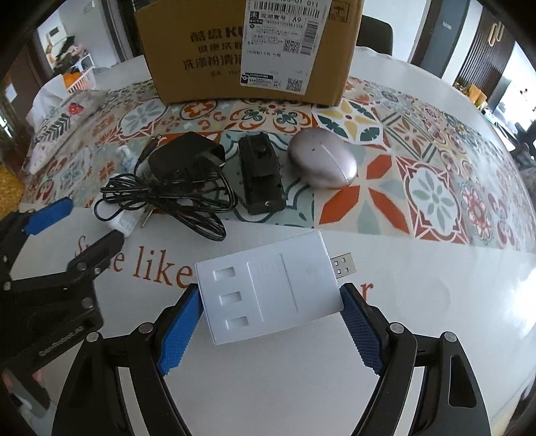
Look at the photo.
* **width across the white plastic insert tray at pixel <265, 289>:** 1.8 in
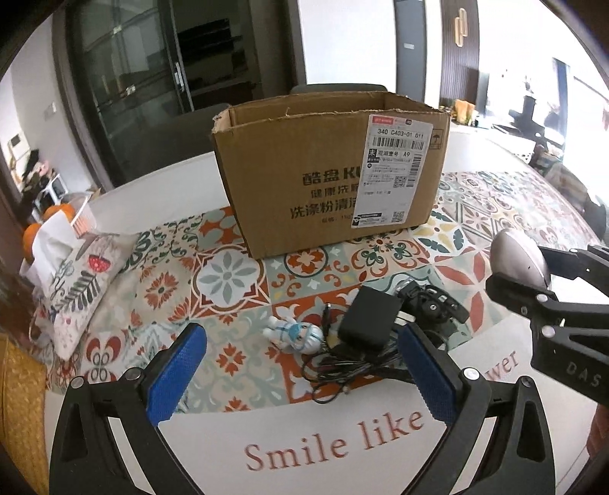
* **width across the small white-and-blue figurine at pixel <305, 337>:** 0.9 in
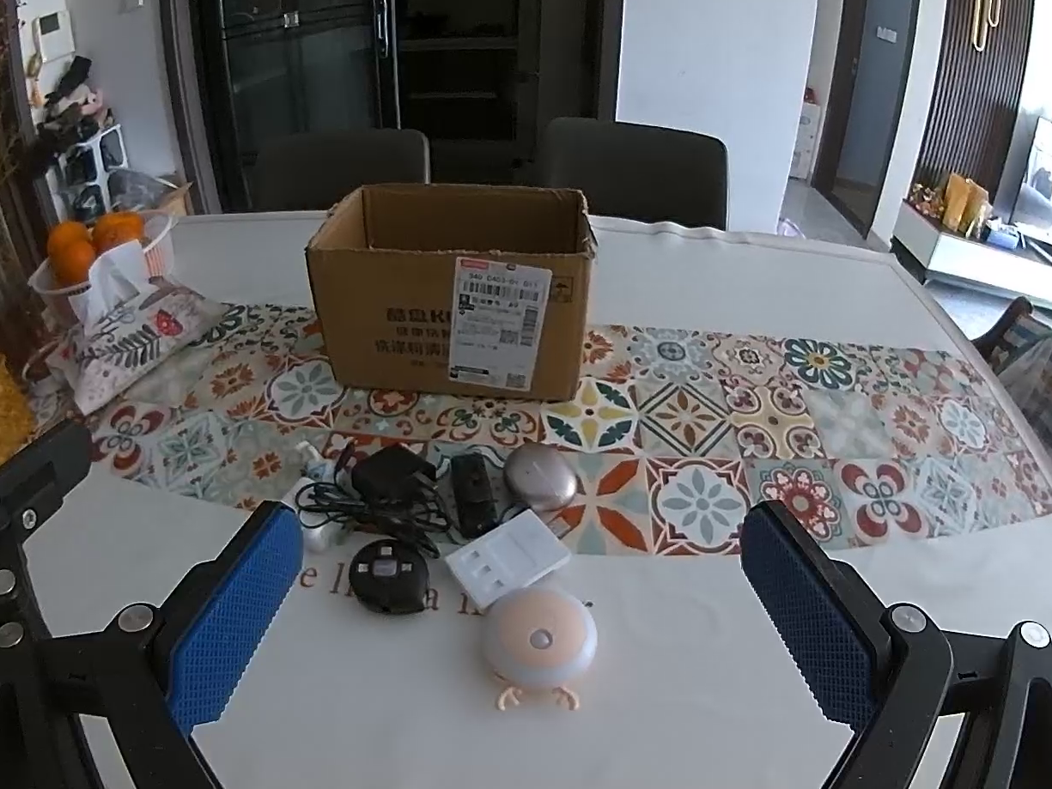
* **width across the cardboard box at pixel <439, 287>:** 9.2 in
